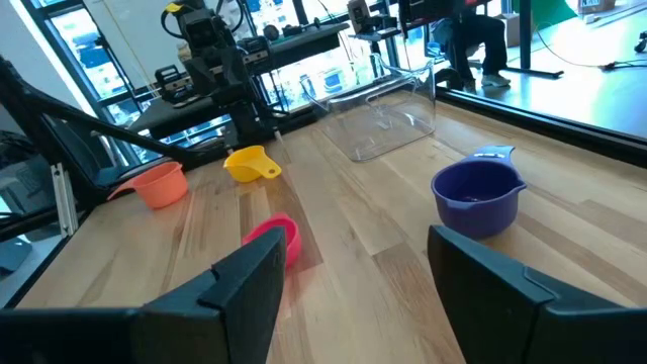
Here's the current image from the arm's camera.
the dark purple-blue measuring cup left/right of gripper: right
remaining stroke from fingertips to the dark purple-blue measuring cup: 217 millimetres
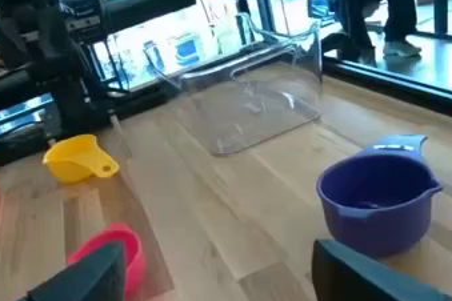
the red cup at (x=135, y=268) left/right of gripper: left
remaining stroke from fingertips to the red cup at (x=135, y=268): 194 millimetres
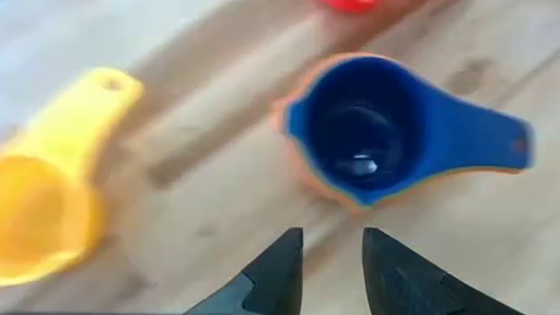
the yellow cup left/right of gripper: left
remaining stroke from fingertips to the yellow cup: 103 millimetres
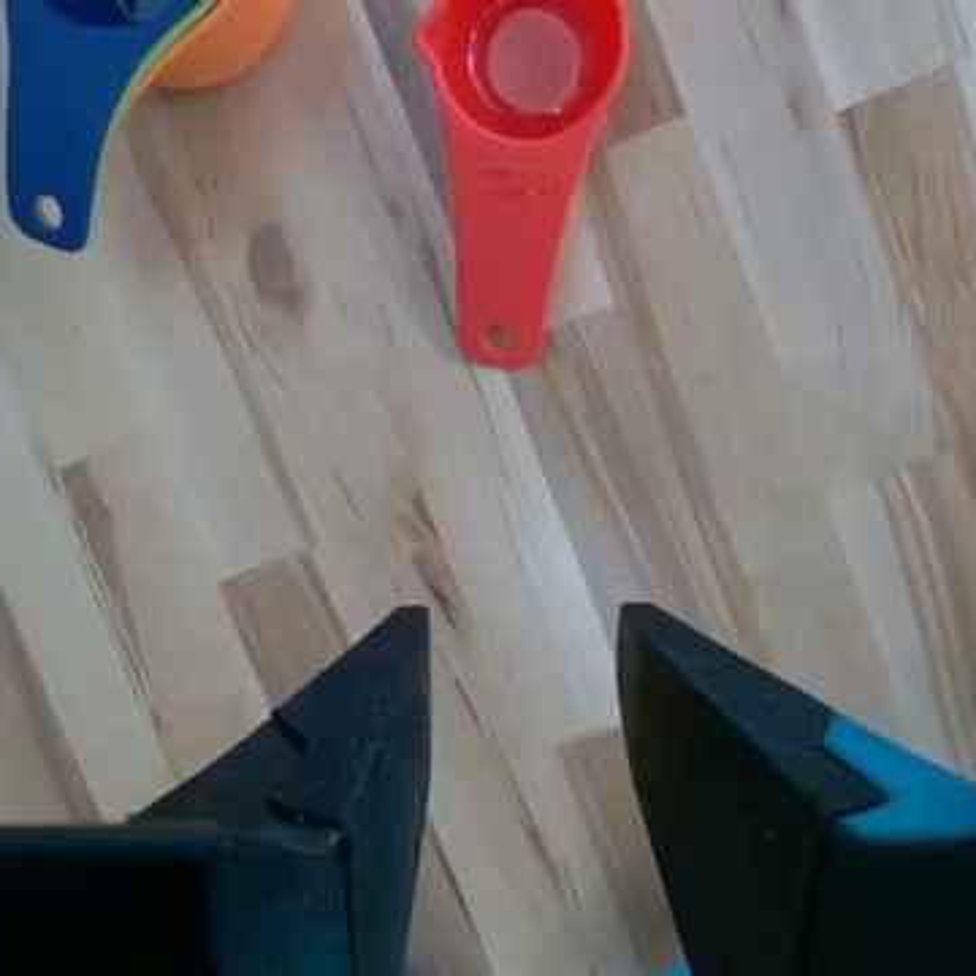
remaining stroke from fingertips to the red cup: 228 millimetres
